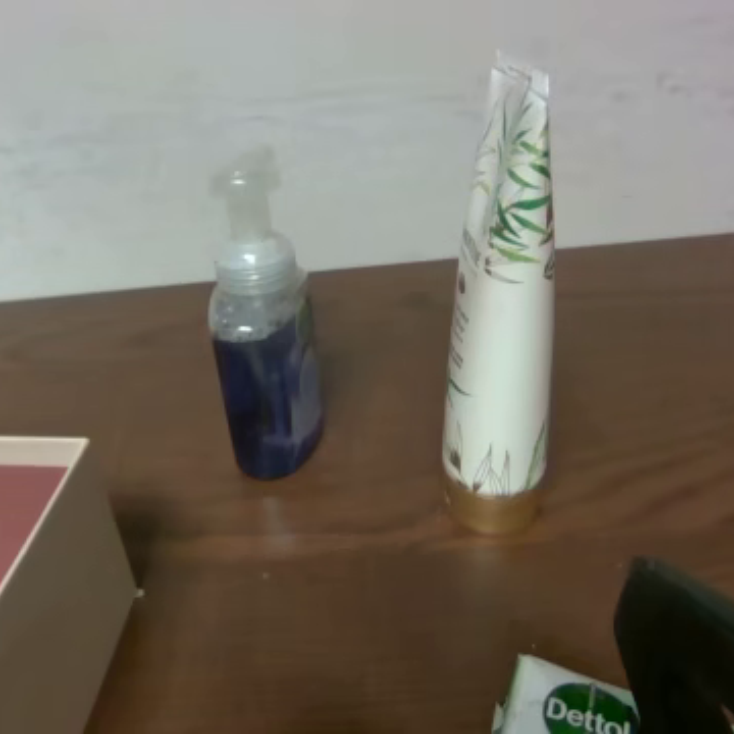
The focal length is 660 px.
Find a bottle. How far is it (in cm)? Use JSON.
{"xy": [261, 317], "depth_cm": 32.6}
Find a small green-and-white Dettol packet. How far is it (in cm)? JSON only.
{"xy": [561, 702], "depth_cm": 21.6}
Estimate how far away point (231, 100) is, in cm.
51.9
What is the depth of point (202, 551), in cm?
33.1
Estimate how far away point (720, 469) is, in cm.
34.1
